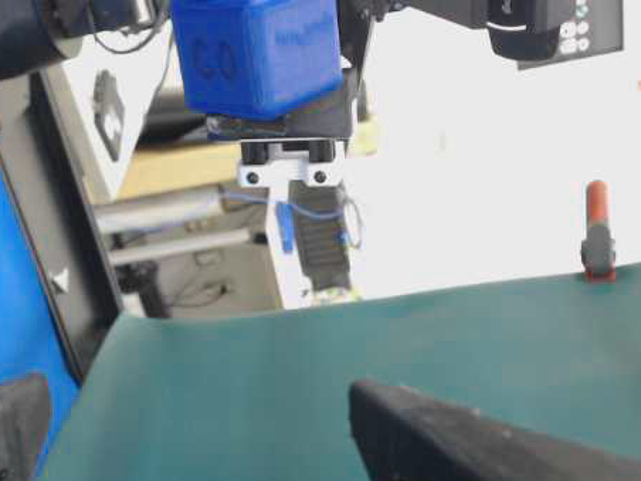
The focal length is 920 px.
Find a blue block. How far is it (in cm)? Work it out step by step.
Position in the image: (260, 57)
Edges: (180, 60), (339, 60)
Size in the image = 339 − 180 = 159 px
Physical size ≈ 5.3 cm
Distance = focal length × physical size ÷ size in the image = 920 × 5.3 ÷ 159 = 30.7 cm
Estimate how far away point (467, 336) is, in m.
0.869
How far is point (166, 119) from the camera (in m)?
2.287
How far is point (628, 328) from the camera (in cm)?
81.8
